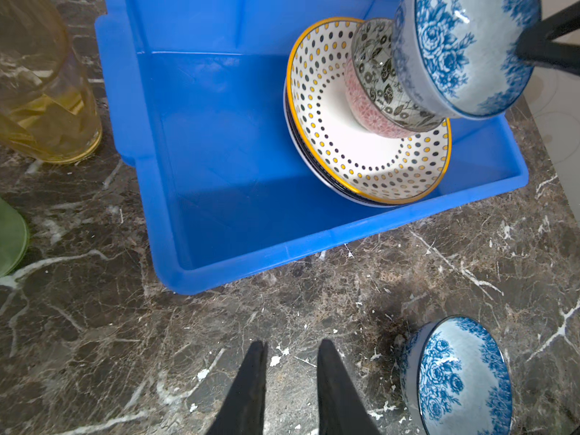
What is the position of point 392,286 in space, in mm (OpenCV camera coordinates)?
(122, 77, 290)

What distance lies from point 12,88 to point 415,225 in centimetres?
37.7

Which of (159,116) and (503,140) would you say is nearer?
(159,116)

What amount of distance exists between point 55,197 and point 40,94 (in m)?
0.097

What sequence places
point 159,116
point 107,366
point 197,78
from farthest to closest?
point 197,78, point 159,116, point 107,366

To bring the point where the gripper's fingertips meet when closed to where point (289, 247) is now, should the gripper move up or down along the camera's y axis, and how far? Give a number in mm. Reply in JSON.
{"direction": "up", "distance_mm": 33}

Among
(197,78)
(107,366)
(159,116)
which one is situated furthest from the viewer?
(197,78)

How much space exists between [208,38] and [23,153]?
187 mm

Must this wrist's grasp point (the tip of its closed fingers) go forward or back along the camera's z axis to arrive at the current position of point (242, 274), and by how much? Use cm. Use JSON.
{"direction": "forward", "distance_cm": 4.7}

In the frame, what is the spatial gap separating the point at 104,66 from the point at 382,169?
25.3 cm

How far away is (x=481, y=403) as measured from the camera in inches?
10.02

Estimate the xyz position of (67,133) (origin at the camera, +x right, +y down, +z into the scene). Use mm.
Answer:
(-157, -55, 172)

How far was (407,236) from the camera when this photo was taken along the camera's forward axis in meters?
0.315

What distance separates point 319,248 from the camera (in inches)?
6.32

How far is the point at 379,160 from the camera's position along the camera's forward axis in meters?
0.277

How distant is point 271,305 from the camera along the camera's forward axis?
239 mm

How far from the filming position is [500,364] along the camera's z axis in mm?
251

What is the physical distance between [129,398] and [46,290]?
0.331 ft

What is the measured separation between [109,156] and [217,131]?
9.9 cm

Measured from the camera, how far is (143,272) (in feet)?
0.689

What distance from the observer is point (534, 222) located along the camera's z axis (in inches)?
16.15

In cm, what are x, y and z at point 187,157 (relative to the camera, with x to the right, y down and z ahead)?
(-9.9, -5.4, 23.8)

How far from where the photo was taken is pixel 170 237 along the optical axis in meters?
0.132

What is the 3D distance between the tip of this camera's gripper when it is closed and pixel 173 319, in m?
0.156

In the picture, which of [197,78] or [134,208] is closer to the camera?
[134,208]

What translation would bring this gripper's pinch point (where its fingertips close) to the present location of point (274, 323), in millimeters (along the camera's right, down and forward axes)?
(-14, 45, 142)
